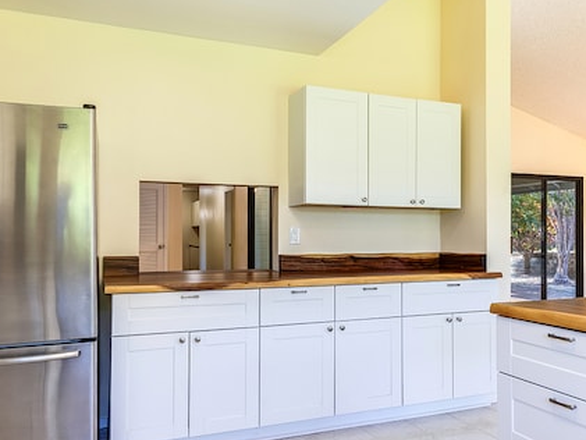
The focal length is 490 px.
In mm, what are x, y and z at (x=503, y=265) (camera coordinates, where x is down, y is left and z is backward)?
(308, -1428, -3278)

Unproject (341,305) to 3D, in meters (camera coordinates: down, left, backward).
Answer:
(0.49, -0.28, -2.77)

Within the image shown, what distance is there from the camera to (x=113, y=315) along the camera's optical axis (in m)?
2.39

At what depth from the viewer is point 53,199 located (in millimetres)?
2161

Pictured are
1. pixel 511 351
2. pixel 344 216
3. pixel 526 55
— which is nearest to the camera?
pixel 511 351

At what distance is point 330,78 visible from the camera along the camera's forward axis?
3.49 m

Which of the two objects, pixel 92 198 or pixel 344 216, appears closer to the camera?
pixel 92 198

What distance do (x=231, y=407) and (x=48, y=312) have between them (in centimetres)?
102

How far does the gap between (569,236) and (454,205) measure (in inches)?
146

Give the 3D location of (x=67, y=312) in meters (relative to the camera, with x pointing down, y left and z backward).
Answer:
(0.40, 0.97, -2.16)

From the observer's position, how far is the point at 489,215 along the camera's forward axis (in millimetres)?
3286

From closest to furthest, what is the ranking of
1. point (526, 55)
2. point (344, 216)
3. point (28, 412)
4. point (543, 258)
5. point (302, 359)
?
point (28, 412) → point (302, 359) → point (344, 216) → point (526, 55) → point (543, 258)

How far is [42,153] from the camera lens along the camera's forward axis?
215 cm

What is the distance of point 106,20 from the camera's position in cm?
291

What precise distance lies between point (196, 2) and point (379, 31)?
1.50 m

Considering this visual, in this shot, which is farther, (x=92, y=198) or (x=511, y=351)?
(x=92, y=198)

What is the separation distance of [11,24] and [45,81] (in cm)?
34

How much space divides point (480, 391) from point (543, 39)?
315 centimetres

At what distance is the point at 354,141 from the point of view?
3173mm

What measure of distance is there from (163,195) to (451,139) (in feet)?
6.51

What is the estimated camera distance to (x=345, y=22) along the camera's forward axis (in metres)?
2.88

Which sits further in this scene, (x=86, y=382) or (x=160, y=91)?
(x=160, y=91)

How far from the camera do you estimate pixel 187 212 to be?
3.10 meters
